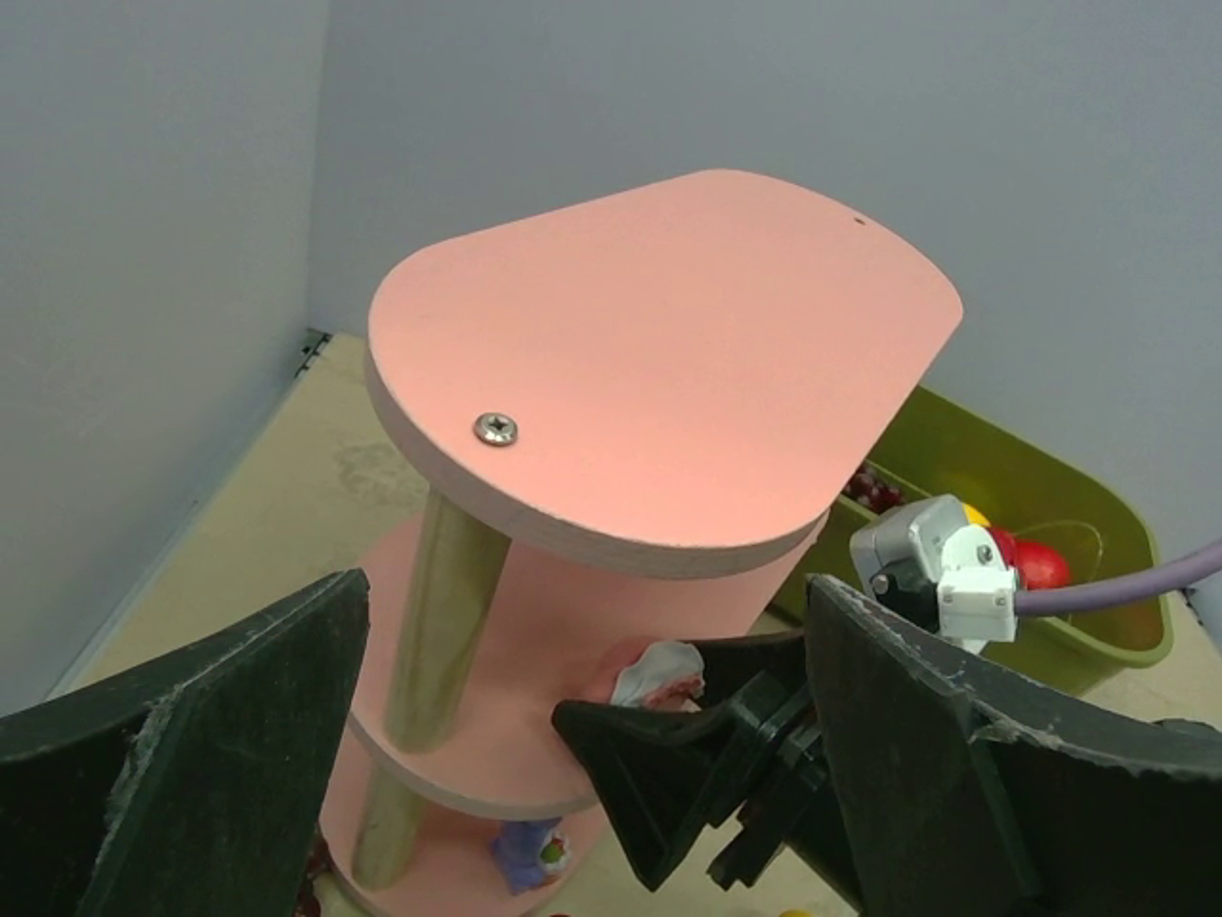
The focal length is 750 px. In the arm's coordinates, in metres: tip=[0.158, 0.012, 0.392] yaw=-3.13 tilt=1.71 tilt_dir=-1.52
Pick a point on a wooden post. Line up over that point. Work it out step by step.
Wooden post: pixel (461, 553)
Spot straight below the gripper: (547, 672)
Gap right in the picture ≈ -0.023 m
Gap up in the picture ≈ 0.063 m
Picture right, in the arm's axes = (cos(yaw), sin(yaw)) = (cos(-3.13), sin(-3.13)) = (-1.000, -0.012)
Picture up, in the arm's axes = (-sin(yaw), cos(yaw)) = (0.012, -1.000)
Move = gap right · picture right + gap up · picture up = -0.023 · (-1.000, -0.012) + 0.063 · (0.012, -1.000) = (0.024, -0.063) m
New position = tip + move = (0.158, 0.012) + (0.024, -0.063) = (0.182, -0.051) m
Distance to move = √(0.024² + (-0.063)²) = 0.067 m
Lined up already (within 0.02 m)? 0.067 ≥ 0.02, so no
